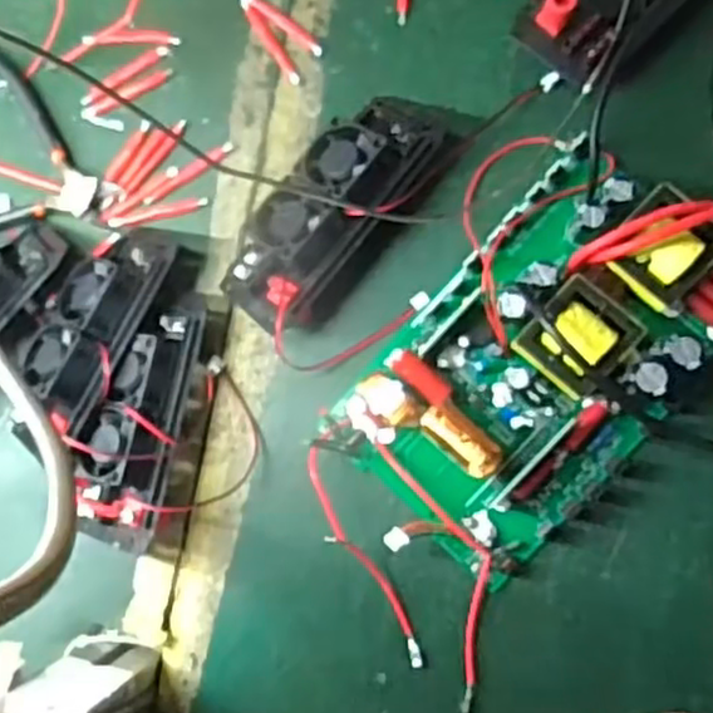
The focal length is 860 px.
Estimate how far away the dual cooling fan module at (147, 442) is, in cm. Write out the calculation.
Edge pixels: (196, 298), (98, 539)
Physical size ≈ 14.4 cm
Size in the image = √((196 - 98)² + (539 - 298)²) = 260 px
Depth = focal length · physical size / size in the image = 860 · 14.4 / 260 = 47.6 cm
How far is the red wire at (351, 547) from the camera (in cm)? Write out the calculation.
Edge pixels: (311, 443), (416, 669)
Physical size ≈ 13.1 cm
Size in the image = √((416 - 311)² + (669 - 443)²) = 249 px
Depth = focal length · physical size / size in the image = 860 · 13.1 / 249 = 45.2 cm
